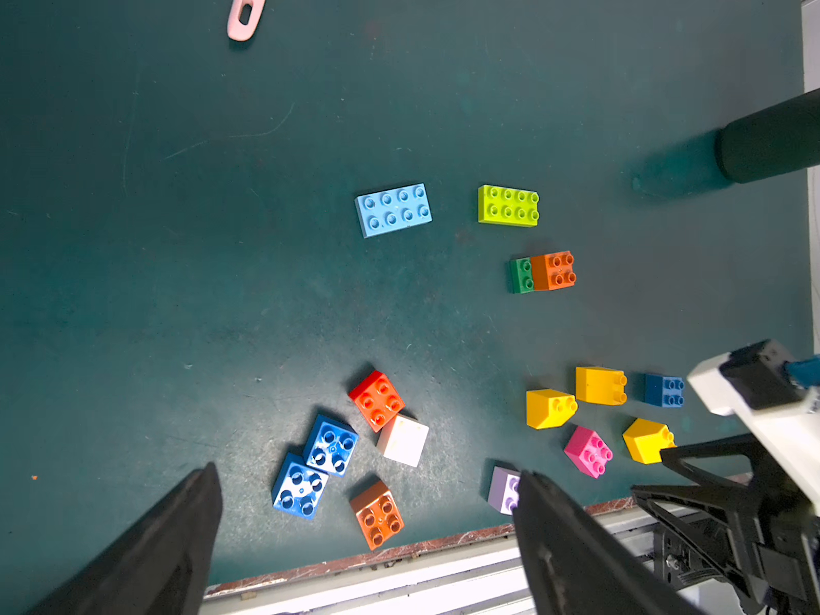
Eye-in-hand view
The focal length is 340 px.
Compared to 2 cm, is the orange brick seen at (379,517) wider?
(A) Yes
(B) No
A
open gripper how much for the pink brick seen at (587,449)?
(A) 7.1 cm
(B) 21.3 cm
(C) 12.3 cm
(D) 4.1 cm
D
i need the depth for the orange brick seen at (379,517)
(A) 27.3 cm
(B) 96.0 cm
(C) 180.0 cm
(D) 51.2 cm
A
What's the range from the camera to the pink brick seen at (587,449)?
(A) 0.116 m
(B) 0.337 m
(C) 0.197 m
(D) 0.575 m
B
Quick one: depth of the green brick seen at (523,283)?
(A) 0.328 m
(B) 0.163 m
A
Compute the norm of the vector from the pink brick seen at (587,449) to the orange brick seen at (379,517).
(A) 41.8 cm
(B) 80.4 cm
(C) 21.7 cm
C
